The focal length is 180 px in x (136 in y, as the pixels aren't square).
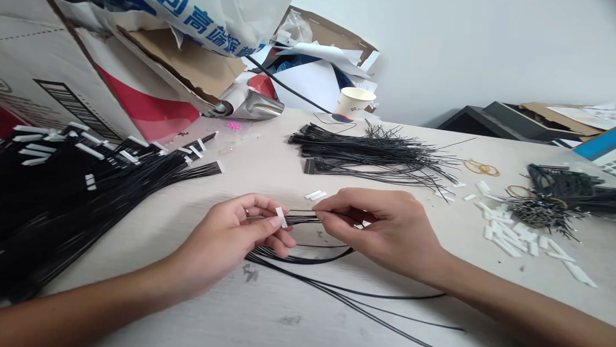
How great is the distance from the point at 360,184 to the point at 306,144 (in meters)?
0.131

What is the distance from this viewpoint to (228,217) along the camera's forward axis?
0.154m

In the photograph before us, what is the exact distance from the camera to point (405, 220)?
0.150 m

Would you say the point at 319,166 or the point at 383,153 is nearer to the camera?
the point at 319,166

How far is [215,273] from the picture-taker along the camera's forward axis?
123 millimetres

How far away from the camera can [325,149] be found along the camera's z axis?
352mm

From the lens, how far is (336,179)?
0.310 m

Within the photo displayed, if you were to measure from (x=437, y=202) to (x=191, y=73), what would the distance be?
442mm

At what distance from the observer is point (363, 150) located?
0.375 metres

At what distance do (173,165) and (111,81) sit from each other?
134mm

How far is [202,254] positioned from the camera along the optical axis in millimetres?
121

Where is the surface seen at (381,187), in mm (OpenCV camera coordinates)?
(114, 29, 328)

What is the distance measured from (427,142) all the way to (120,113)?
0.532 meters

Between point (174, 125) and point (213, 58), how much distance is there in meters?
0.152

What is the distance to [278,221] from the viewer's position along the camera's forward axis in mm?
185

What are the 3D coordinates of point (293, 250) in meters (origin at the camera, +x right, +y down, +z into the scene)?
(-0.018, 0.116, 0.209)

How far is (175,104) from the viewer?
24.2 cm

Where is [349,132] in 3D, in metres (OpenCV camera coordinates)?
(0.089, -0.124, 0.438)

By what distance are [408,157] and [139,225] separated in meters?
0.446
